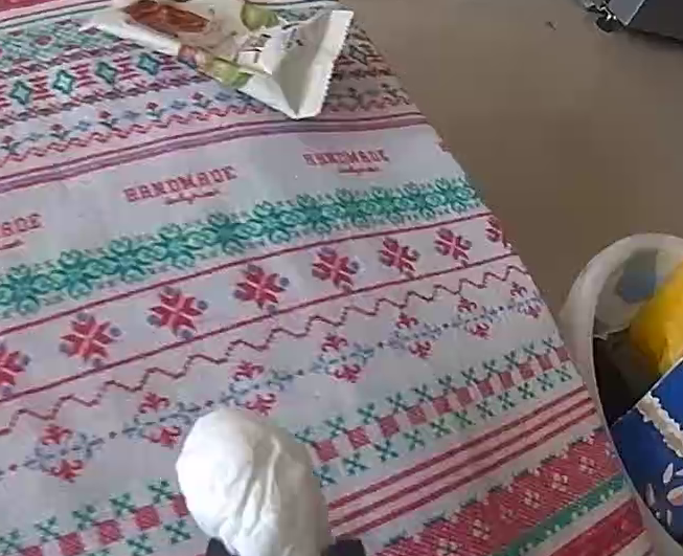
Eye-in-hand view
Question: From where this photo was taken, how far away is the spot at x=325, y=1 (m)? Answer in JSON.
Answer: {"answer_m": 0.323}

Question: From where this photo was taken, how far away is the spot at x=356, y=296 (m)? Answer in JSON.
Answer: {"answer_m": 0.214}

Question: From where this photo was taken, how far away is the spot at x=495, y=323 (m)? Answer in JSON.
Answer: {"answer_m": 0.234}

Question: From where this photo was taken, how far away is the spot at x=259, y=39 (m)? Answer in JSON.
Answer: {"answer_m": 0.254}

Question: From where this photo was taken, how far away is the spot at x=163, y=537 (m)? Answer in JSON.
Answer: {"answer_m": 0.153}

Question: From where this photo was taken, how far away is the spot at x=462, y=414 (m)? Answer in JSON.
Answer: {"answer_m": 0.205}

